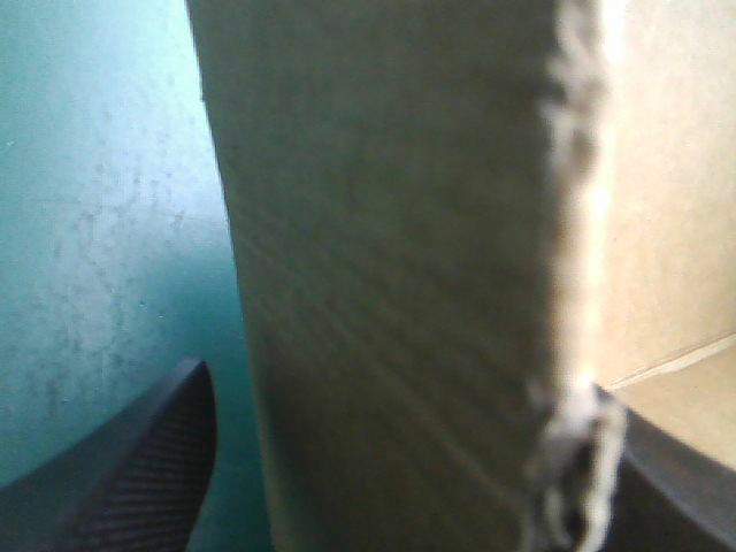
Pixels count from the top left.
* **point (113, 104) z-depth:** 28.4 cm.
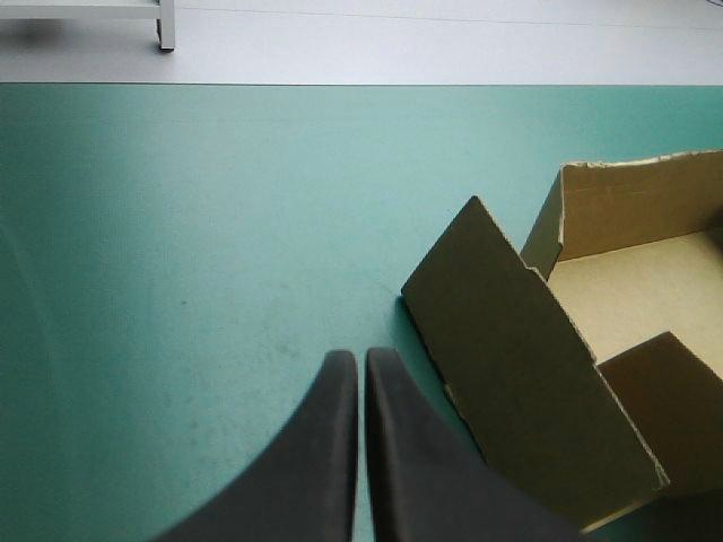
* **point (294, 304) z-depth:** 39.3 cm.
